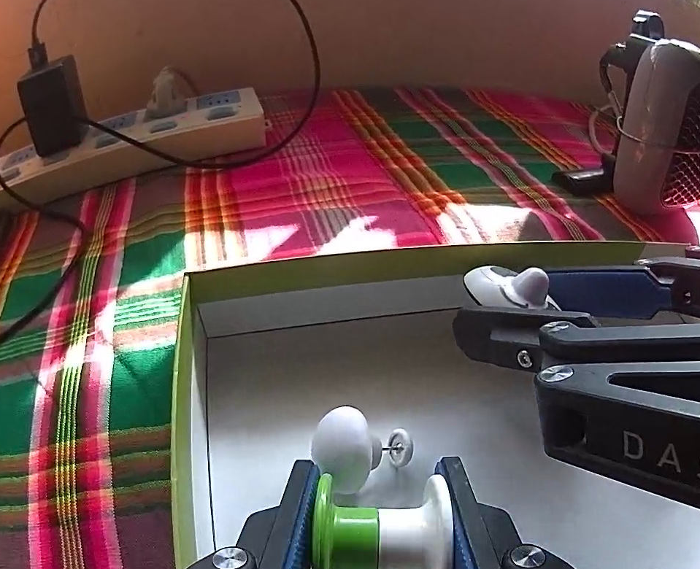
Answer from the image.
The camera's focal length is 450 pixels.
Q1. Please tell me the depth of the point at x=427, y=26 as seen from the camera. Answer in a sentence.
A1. The point at x=427, y=26 has a depth from the camera of 38.9 cm.

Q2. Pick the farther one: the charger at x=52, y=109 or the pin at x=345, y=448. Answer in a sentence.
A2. Of the charger at x=52, y=109 and the pin at x=345, y=448, the more distant from the viewpoint is the charger.

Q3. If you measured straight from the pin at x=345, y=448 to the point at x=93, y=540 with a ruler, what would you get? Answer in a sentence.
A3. The distance from the pin at x=345, y=448 to the point at x=93, y=540 is 9.1 cm.

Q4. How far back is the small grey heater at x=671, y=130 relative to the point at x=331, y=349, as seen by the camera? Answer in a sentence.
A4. In this image, the small grey heater at x=671, y=130 is behind the point at x=331, y=349 by roughly 5.0 cm.

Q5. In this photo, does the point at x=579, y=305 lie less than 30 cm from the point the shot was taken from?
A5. Yes.

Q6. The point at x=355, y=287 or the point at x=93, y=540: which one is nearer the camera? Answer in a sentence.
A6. Depth-wise, of the point at x=355, y=287 and the point at x=93, y=540, the nearer is the point at x=93, y=540.

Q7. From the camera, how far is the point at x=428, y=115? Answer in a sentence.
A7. The camera sees the point at x=428, y=115 at a depth of 37.1 cm.

